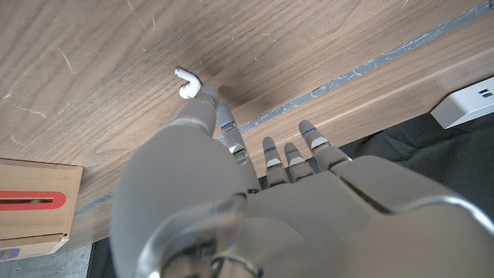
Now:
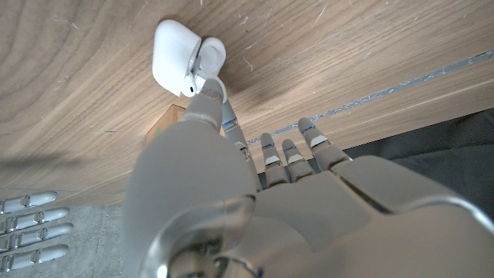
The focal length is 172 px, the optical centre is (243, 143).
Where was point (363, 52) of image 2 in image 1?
[174, 93]
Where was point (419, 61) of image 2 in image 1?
[255, 98]
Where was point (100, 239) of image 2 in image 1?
out of view
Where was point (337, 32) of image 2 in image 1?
[116, 78]
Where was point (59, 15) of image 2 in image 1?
out of view
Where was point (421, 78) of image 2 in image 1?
[276, 111]
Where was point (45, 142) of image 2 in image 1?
out of view
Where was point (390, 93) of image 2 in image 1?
[257, 125]
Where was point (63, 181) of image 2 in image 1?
out of view
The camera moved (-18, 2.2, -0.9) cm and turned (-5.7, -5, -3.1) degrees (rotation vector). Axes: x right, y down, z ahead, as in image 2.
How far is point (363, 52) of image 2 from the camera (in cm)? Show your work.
Match in image 1: (174, 93)
Lens distortion: small, but non-square pixels can throw off triangulation
Depth ≈ 18.3 cm
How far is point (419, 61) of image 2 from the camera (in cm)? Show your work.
Match in image 1: (255, 98)
Lens distortion: small, but non-square pixels can throw off triangulation
Depth ≈ 21.0 cm
